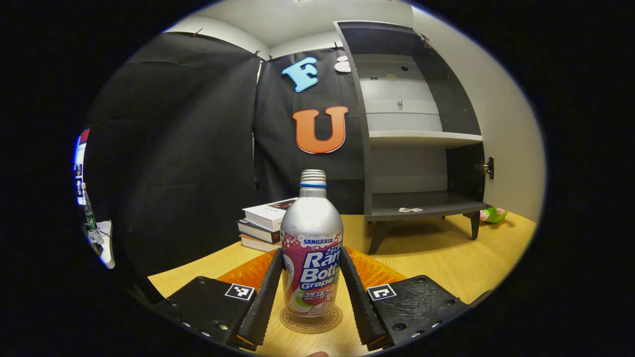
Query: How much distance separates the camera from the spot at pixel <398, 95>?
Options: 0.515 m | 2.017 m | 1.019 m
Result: 0.515 m
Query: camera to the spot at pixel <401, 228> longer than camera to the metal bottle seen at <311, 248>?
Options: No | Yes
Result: Yes
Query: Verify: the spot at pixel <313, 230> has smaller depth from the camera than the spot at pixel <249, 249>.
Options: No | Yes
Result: Yes
